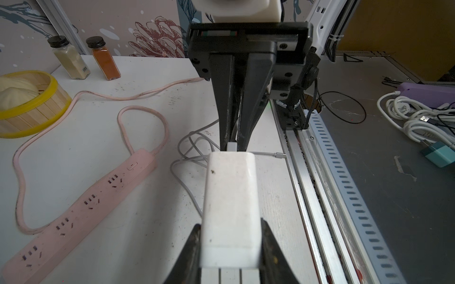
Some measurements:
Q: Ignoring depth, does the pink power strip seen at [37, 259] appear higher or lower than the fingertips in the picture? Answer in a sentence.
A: The pink power strip seen at [37, 259] is lower in the picture.
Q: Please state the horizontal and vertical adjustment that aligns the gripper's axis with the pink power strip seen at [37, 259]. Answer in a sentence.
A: Shift 0.261 m to the left and 0.151 m down.
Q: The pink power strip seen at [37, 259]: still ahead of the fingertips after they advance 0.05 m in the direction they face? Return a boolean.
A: True
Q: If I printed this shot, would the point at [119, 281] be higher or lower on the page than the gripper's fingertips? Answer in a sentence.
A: In the shot, the point at [119, 281] appears lower than the gripper's fingertips.
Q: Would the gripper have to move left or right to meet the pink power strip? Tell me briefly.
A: Should be left.
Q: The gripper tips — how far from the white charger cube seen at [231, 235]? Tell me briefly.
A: 0.022 m.
